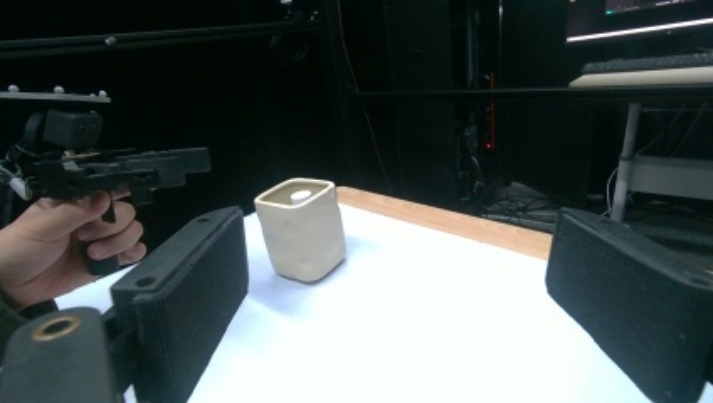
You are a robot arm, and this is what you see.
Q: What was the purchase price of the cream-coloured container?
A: That cannot be determined from the photo.
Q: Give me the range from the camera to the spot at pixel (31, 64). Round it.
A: About 3ft from the camera.
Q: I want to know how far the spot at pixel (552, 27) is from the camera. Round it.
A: Depth: 6ft.
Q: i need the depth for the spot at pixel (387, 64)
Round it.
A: I'd say 5ft.
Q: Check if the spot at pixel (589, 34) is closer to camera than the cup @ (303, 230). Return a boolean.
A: false
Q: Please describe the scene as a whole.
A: A cream-coloured container with rounded corners stands on a white surface with a wood-toned edge, with black gripper jaws in the foreground on either side. At the left, a hand grasps a black handheld device. The background is dark, with part of a screen and a keyboard visible at the upper right.
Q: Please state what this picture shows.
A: The picture shows a cream-coloured, square-sided container on a white surface, viewed between two black gripper jaws, with a hand holding a black device at the left.
